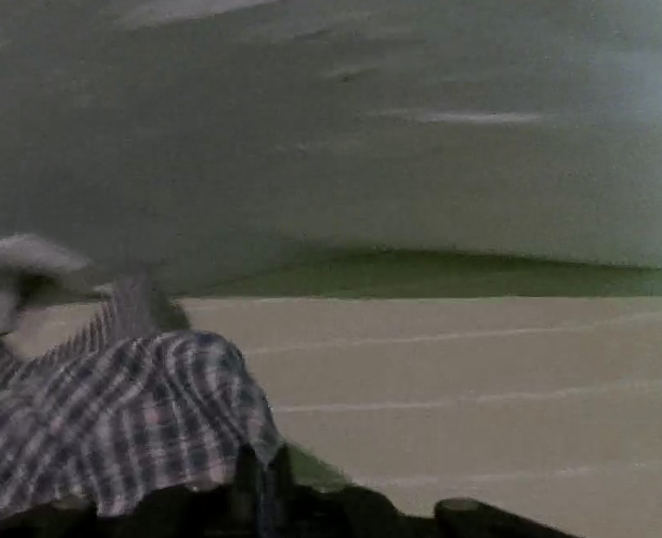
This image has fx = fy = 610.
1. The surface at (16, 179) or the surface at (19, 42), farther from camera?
The surface at (16, 179).
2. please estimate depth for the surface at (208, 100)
0.296 meters.
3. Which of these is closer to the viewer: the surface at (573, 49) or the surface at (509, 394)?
The surface at (573, 49).
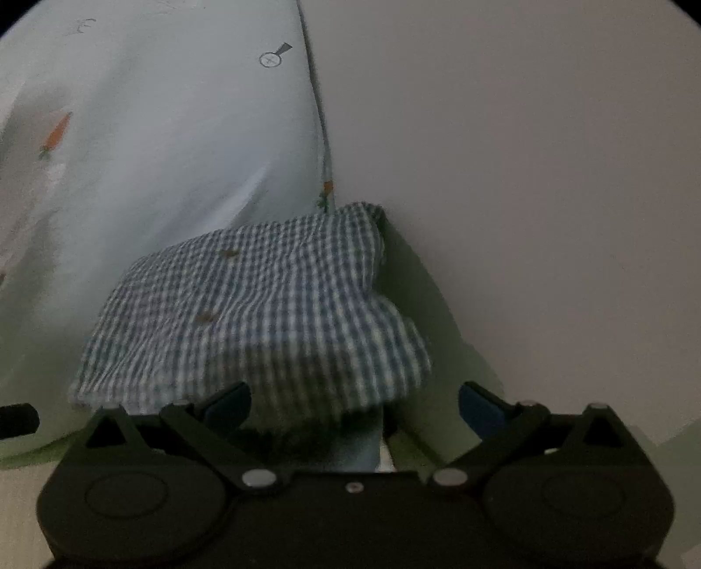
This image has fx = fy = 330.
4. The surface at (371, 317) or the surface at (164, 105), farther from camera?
The surface at (164, 105).
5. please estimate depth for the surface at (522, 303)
0.202 meters.
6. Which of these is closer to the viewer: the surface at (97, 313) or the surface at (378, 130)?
The surface at (378, 130).
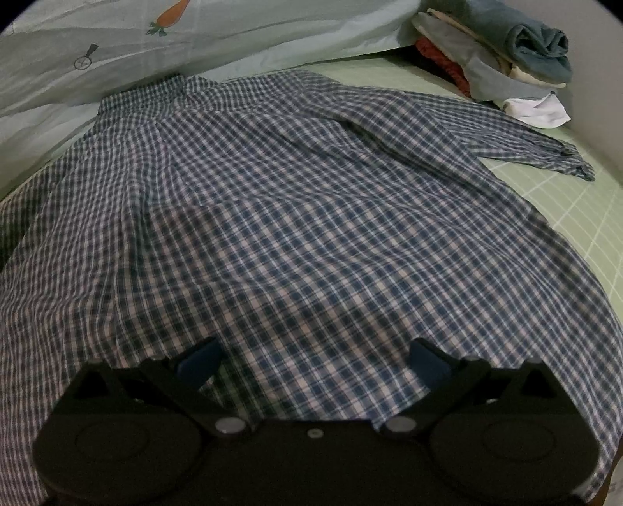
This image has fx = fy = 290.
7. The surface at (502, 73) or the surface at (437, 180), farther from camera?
The surface at (502, 73).
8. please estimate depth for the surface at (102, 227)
0.193 meters.
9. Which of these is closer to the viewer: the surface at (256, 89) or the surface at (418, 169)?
The surface at (418, 169).
